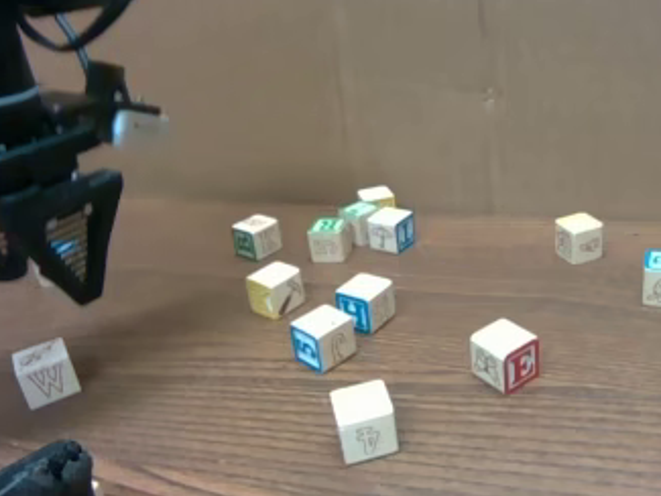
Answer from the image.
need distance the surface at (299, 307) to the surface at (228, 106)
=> 30.1 cm.
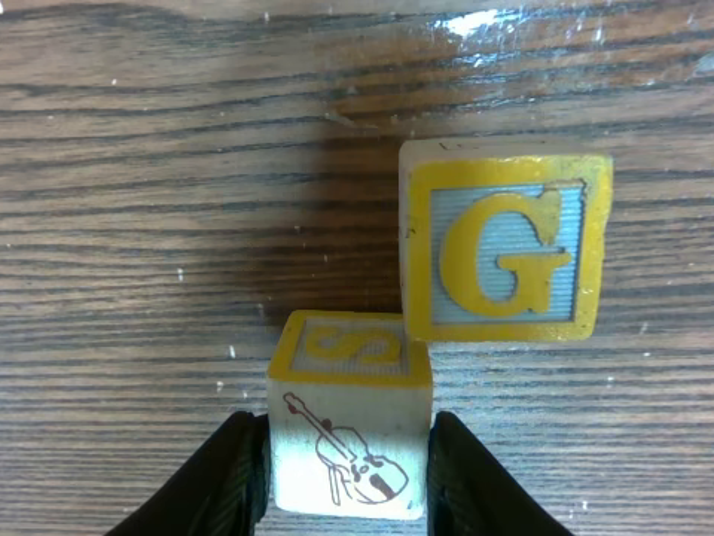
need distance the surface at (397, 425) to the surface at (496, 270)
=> 3.3 cm.
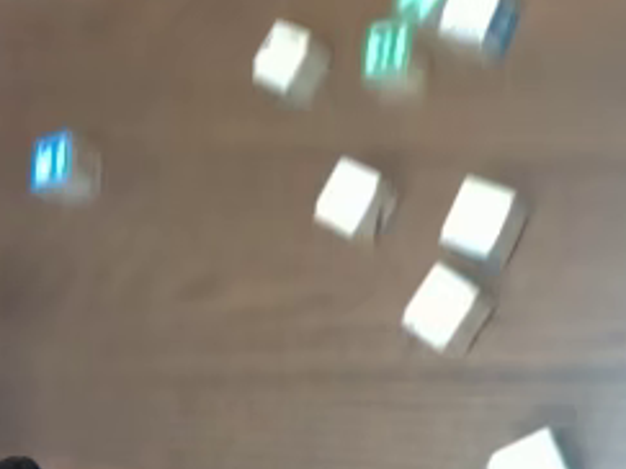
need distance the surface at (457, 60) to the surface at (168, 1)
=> 24.7 cm.
